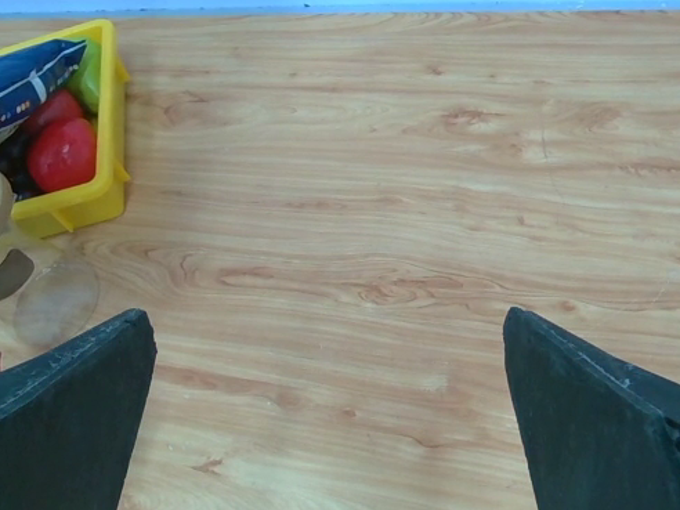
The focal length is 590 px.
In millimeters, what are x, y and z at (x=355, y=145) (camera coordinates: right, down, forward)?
(15, -104, 568)

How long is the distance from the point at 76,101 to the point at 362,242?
0.338m

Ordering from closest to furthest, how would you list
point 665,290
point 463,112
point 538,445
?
point 538,445 < point 665,290 < point 463,112

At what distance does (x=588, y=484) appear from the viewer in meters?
0.100

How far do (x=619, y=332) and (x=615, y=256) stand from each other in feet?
0.210

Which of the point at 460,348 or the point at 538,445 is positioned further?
the point at 460,348

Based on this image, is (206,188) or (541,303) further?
(206,188)

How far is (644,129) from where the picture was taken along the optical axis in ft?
1.702

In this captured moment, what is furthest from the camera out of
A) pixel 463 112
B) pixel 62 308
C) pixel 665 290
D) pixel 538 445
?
pixel 463 112

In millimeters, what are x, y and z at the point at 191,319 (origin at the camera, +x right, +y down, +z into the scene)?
(-127, 55, 505)

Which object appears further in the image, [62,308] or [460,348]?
[62,308]

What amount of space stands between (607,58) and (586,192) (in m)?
0.159

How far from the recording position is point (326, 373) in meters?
0.459

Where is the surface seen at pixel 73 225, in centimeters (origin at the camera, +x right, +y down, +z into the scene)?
(-25.8, -2.8, 56.8)

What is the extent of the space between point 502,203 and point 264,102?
0.271 m

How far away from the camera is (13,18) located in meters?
0.796

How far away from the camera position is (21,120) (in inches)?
19.83

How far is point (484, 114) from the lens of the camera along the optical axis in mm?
558

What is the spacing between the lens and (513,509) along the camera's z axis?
389 millimetres

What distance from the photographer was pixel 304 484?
1.378 feet

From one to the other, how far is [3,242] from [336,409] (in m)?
0.273

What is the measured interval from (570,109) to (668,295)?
195mm

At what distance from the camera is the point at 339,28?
0.658m
